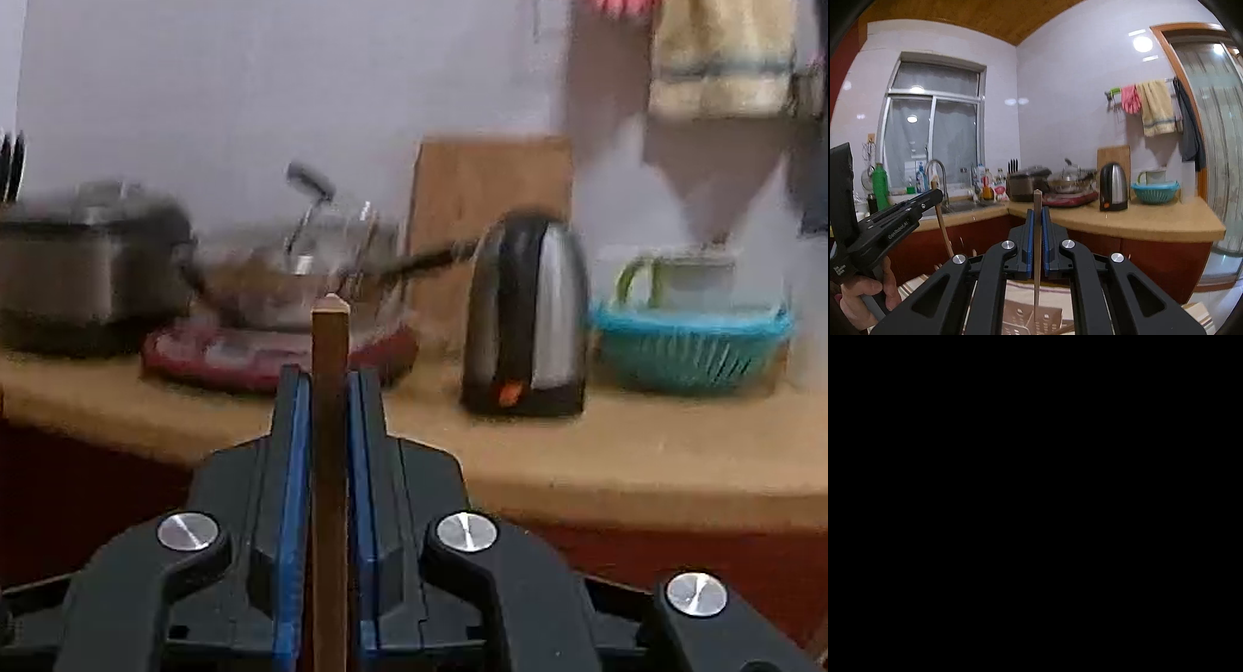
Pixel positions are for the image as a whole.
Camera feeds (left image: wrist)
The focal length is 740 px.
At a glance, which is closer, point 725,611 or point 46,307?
point 725,611

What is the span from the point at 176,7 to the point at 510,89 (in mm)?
693

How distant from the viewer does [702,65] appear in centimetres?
98.1

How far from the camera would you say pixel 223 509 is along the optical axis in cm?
8.8

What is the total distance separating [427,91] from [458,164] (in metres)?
0.144

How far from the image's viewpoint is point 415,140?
1.210 metres

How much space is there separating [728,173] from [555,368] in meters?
0.530

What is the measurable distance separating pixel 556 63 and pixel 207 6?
68.6 centimetres

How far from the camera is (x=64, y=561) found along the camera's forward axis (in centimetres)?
83.2

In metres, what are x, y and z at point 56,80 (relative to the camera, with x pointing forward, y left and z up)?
(1.399, 0.779, 0.543)

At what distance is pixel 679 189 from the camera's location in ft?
3.635

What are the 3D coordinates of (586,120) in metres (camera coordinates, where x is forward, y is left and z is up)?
(1.131, -0.284, 0.340)

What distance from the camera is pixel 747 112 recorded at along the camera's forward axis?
3.163 ft

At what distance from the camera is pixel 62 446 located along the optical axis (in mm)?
796

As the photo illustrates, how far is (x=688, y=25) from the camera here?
98.6cm

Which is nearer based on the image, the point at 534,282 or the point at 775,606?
the point at 775,606

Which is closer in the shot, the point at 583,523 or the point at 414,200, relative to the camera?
the point at 583,523
